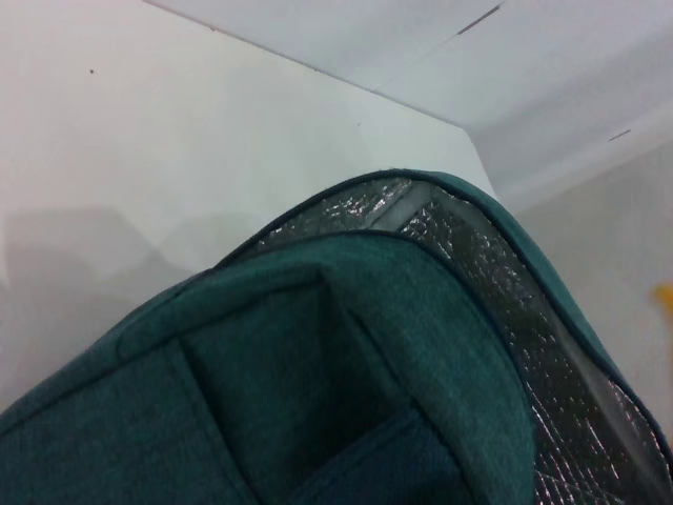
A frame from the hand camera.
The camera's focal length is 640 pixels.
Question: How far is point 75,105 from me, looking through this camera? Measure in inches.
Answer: 13.3 inches

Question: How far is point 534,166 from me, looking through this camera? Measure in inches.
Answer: 46.4 inches

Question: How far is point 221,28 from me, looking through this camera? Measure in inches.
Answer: 18.5 inches

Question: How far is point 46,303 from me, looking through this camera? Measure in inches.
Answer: 11.0 inches

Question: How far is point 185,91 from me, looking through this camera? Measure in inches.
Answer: 16.5 inches

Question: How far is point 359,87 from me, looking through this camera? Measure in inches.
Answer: 25.1 inches

